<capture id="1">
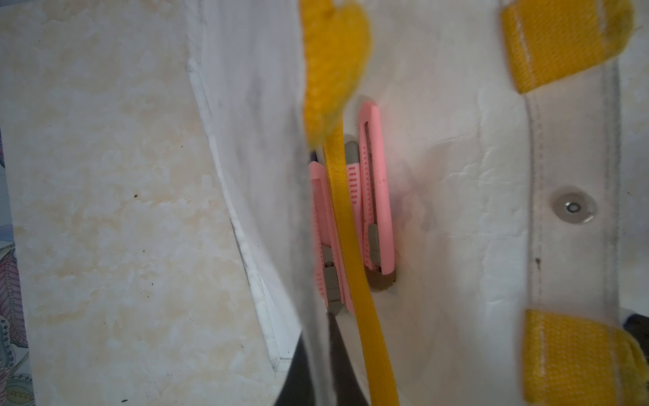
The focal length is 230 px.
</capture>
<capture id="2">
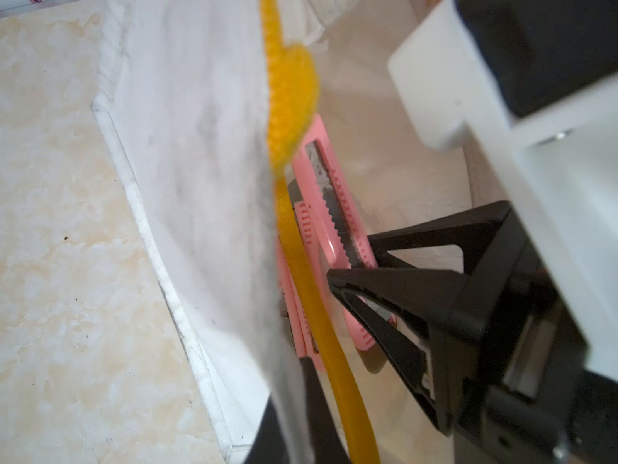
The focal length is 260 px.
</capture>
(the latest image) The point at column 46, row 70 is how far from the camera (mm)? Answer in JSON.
{"answer_mm": 266}
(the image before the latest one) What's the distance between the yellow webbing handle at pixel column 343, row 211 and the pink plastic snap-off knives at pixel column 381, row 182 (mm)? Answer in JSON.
{"answer_mm": 35}
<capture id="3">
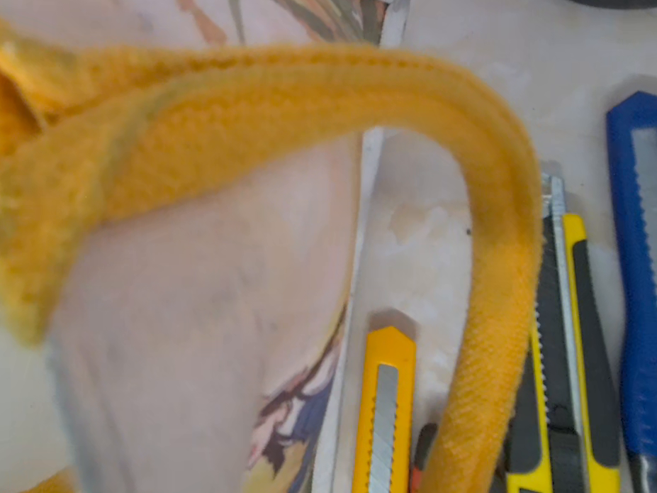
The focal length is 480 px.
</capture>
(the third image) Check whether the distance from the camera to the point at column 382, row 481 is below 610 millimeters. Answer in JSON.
{"answer": true}
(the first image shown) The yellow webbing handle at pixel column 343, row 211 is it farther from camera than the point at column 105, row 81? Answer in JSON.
{"answer": false}
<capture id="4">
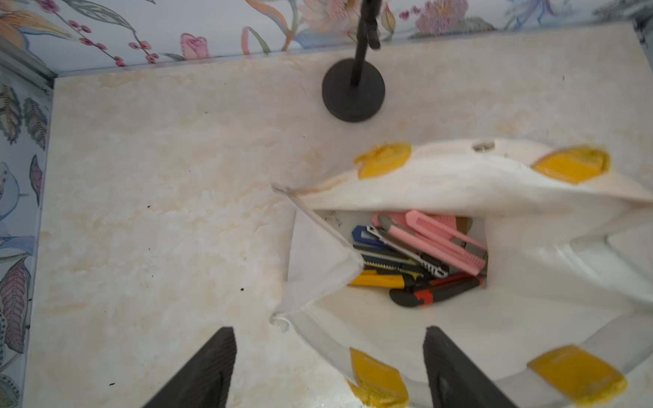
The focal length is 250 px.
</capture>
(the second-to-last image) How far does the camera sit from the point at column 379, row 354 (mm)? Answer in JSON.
{"answer_mm": 275}
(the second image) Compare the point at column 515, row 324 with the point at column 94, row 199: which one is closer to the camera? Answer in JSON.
{"answer": "point at column 515, row 324"}
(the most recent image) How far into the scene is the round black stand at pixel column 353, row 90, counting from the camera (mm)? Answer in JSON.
{"answer_mm": 426}
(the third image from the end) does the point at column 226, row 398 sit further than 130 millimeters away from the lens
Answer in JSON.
{"answer": true}
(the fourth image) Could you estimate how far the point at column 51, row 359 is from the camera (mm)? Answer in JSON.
{"answer_mm": 358}
